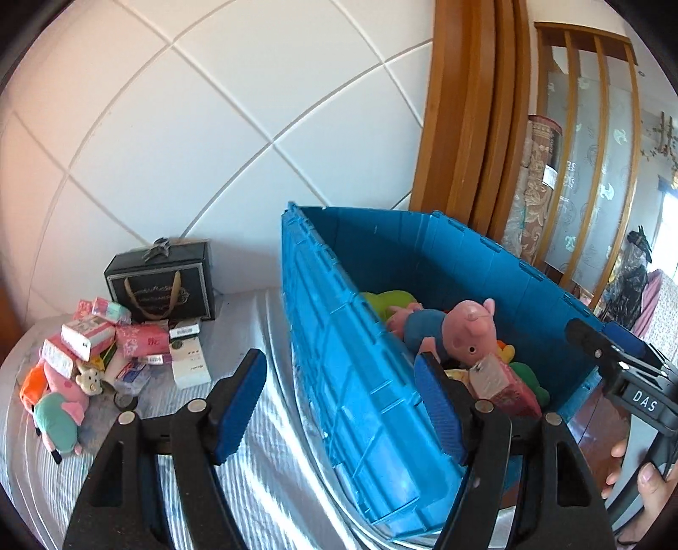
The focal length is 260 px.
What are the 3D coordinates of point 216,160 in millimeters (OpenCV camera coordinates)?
(-302, -314, 541)

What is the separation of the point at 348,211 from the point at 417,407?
0.50 metres

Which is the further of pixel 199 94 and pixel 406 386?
pixel 199 94

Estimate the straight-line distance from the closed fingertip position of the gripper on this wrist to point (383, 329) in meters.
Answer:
0.08

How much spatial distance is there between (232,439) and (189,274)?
563 millimetres

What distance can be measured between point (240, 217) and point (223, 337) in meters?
0.32

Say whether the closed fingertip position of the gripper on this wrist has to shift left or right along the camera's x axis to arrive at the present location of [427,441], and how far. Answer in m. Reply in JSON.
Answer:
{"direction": "right", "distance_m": 0.052}

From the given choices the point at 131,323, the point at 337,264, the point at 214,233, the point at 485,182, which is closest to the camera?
the point at 337,264

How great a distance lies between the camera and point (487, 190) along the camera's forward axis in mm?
763

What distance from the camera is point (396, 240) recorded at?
0.65m

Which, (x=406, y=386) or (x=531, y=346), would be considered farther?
(x=531, y=346)

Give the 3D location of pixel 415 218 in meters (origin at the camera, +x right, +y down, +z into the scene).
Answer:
(0.200, -0.178, 0.643)

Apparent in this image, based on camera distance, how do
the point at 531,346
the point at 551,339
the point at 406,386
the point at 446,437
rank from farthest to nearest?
the point at 531,346 → the point at 551,339 → the point at 406,386 → the point at 446,437

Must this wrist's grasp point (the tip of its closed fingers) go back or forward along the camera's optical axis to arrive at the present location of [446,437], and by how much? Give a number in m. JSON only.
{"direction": "back", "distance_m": 0.060}

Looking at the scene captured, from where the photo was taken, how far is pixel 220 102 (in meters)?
0.47

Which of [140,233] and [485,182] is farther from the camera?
[485,182]

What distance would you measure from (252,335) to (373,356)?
473 millimetres

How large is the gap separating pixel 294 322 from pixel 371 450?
286mm

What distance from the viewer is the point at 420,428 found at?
0.433 ft

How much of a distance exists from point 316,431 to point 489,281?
1.466 ft

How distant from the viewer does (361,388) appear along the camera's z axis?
0.587 feet

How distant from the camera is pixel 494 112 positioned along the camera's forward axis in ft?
2.04

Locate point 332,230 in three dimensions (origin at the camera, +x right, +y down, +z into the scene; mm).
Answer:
(-13, -128, 586)

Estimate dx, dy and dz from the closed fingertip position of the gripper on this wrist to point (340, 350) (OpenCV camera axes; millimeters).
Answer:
(2, 20, 87)

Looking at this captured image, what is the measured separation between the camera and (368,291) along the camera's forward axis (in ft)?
2.27

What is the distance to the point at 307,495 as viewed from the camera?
296 mm

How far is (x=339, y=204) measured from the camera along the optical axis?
29.50 inches
